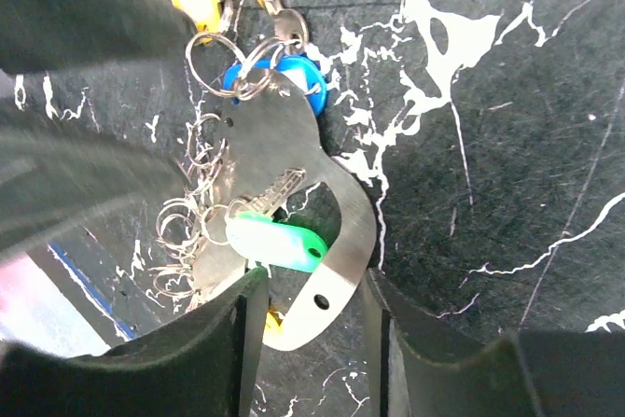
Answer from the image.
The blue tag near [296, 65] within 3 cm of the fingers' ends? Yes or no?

No.

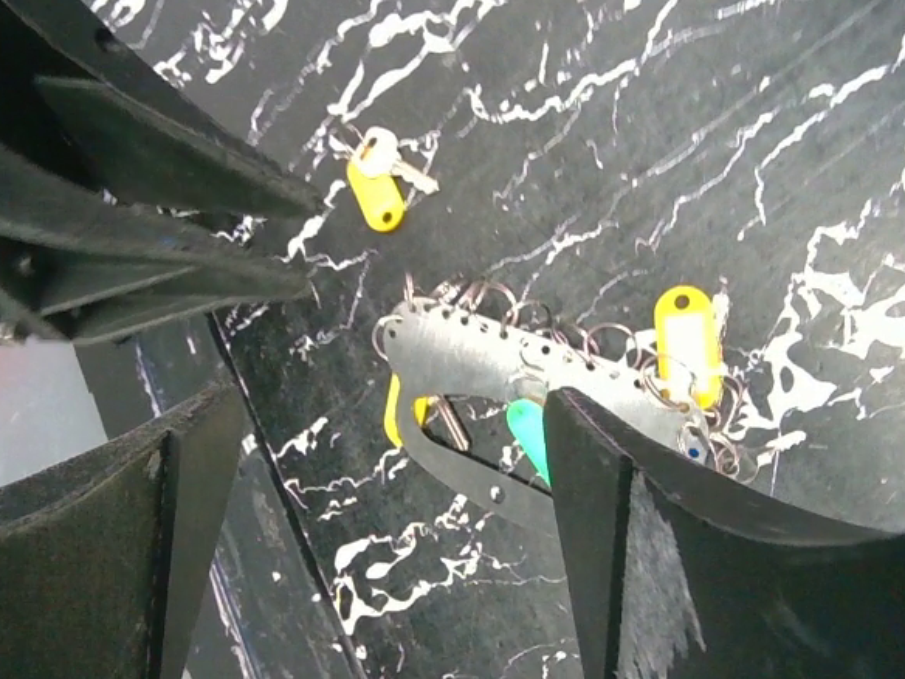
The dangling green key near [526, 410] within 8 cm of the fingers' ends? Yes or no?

No.

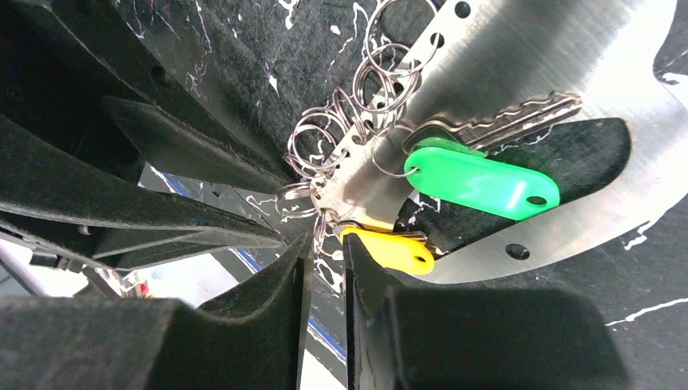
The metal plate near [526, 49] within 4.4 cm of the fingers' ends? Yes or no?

No.

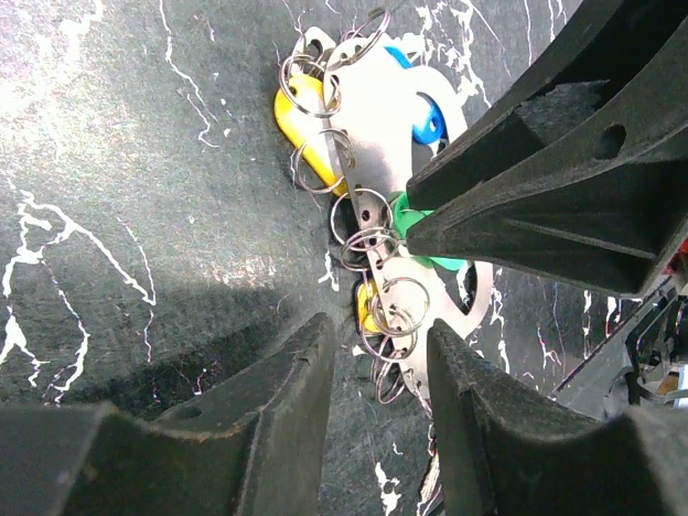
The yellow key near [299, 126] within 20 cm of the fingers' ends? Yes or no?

Yes.

